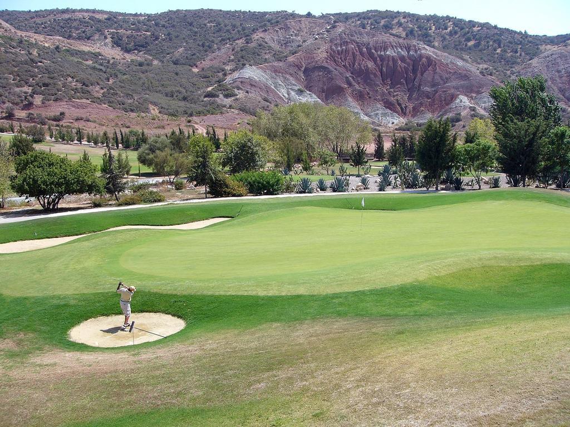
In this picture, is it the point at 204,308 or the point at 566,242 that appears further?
the point at 566,242

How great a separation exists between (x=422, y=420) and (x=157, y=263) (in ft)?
47.6

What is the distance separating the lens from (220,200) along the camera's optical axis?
4069 cm

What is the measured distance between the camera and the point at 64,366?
1023 cm

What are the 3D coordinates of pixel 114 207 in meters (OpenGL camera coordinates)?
(-15.35, 0.58, -41.62)

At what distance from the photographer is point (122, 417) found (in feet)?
24.7

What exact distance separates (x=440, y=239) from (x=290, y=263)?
765cm

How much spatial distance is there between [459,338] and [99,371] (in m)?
7.36

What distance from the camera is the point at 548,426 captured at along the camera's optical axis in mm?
5555

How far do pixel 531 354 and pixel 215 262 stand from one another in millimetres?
12746

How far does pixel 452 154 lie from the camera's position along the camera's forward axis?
50031mm

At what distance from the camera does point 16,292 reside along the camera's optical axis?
15.8 meters

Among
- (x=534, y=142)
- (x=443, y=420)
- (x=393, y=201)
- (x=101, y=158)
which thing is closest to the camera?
(x=443, y=420)

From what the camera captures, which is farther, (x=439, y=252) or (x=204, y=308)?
(x=439, y=252)

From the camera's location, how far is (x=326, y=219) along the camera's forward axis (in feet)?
97.1

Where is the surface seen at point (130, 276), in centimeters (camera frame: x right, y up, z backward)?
(-559, -229, -1670)

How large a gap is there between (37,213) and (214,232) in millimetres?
20689

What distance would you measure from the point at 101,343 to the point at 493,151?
168 feet

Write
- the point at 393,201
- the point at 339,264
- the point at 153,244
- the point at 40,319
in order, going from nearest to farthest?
the point at 40,319, the point at 339,264, the point at 153,244, the point at 393,201

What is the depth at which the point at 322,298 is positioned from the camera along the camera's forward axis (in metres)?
13.3

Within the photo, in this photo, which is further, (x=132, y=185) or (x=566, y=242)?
(x=132, y=185)

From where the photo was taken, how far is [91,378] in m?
9.23

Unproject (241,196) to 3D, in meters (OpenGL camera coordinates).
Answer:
(-4.40, 1.71, -46.44)
